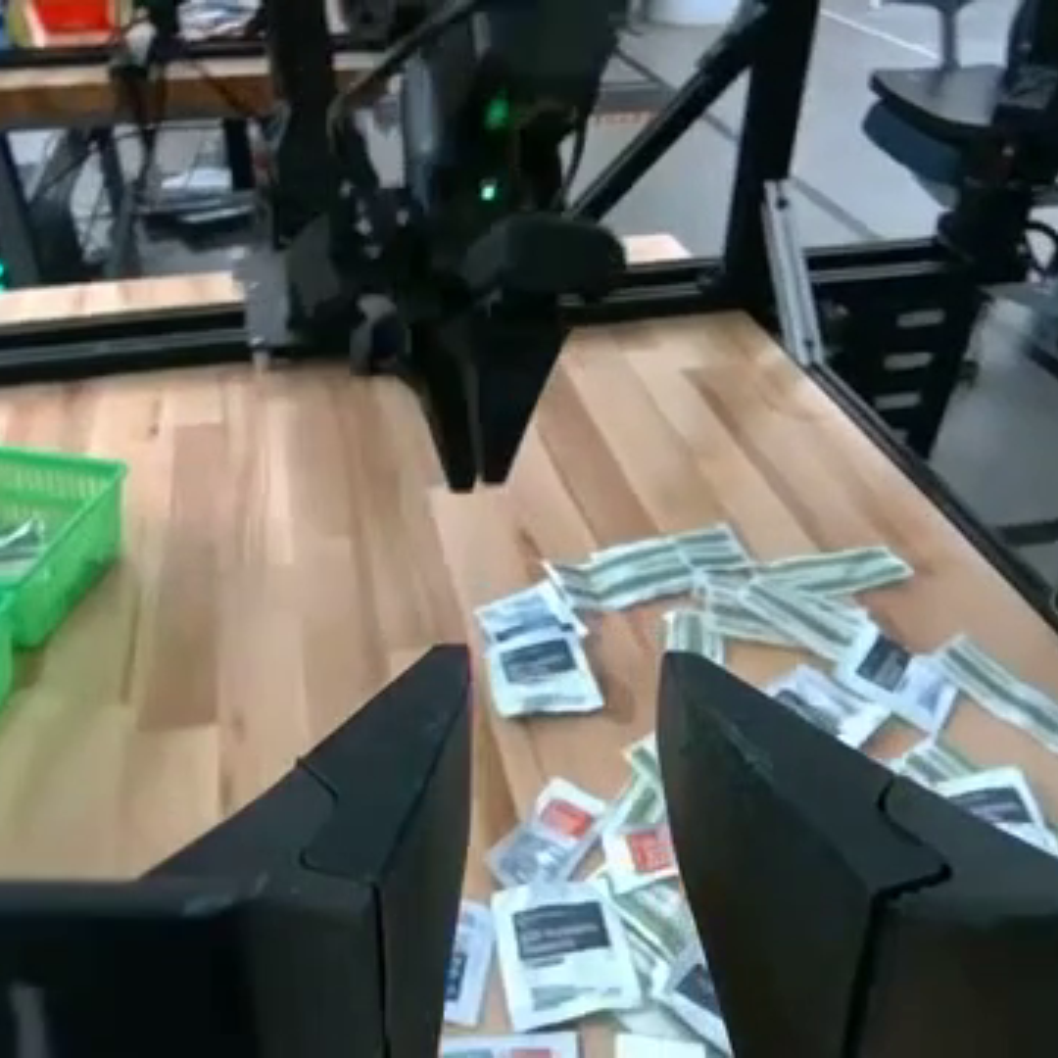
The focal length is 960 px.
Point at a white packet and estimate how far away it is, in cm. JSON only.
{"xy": [565, 959], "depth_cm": 37.6}
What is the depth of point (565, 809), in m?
0.433
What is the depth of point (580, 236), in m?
0.391
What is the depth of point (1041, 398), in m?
2.673
